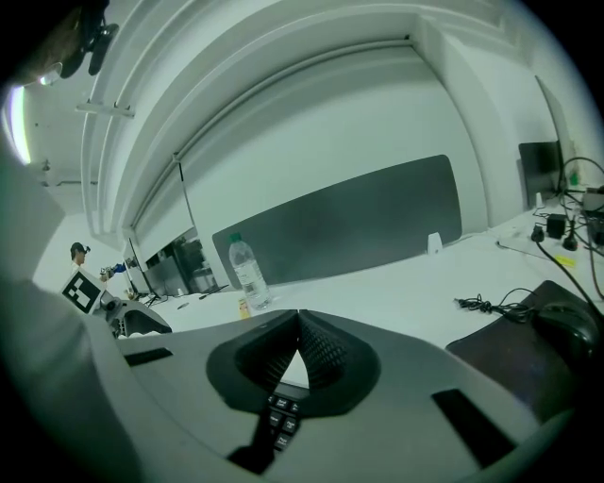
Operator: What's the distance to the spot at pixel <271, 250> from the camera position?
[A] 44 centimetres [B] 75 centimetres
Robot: [A]
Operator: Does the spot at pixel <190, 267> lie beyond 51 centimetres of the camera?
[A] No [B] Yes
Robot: [B]
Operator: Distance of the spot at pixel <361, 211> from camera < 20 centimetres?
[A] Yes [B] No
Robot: [B]
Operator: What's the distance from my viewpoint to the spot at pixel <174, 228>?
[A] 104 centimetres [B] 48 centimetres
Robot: [A]
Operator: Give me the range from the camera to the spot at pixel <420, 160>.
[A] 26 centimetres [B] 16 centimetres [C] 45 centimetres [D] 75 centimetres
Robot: [A]
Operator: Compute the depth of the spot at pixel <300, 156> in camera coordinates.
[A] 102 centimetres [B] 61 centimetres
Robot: [B]
